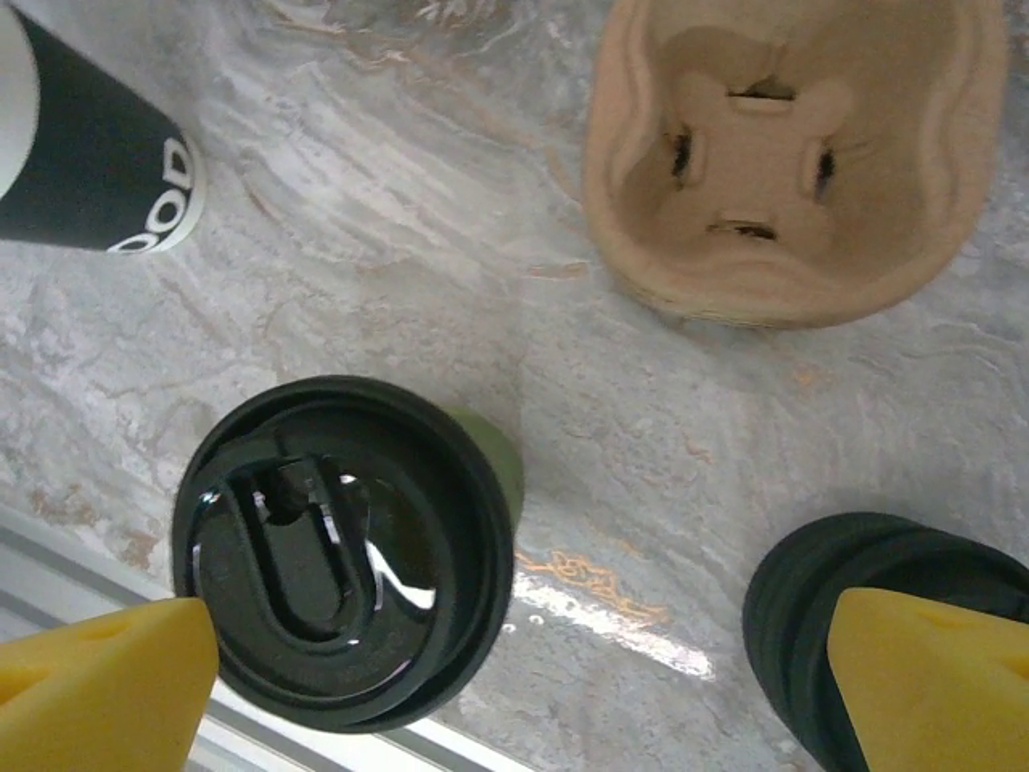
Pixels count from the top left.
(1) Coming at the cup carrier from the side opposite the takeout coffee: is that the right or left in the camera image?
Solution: right
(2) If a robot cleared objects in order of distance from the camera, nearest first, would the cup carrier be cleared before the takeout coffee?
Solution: no
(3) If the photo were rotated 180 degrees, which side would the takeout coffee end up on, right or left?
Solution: right
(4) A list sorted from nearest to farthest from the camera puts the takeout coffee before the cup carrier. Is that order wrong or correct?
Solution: correct
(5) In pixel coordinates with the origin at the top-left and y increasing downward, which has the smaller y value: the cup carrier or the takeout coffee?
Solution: the cup carrier
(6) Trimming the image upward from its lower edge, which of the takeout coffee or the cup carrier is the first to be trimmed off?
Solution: the takeout coffee
